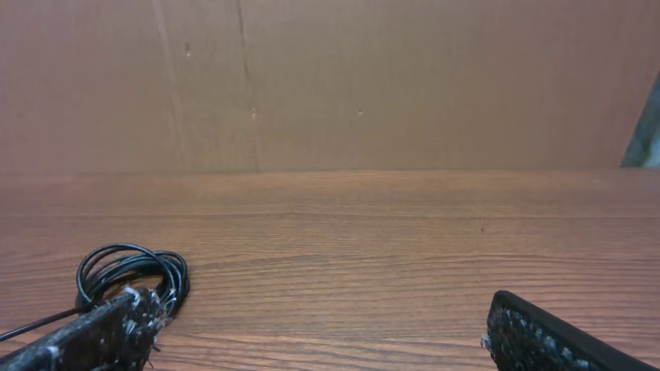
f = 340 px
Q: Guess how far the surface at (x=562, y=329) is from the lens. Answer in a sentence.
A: The depth at the surface at (x=562, y=329) is 7.0 cm.
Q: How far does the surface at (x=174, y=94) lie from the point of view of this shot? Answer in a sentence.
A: The surface at (x=174, y=94) lies at roughly 59.9 cm from the camera.
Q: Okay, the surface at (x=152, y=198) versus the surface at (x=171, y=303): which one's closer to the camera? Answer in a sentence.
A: Of the surface at (x=152, y=198) and the surface at (x=171, y=303), nearest the camera position is the surface at (x=171, y=303).
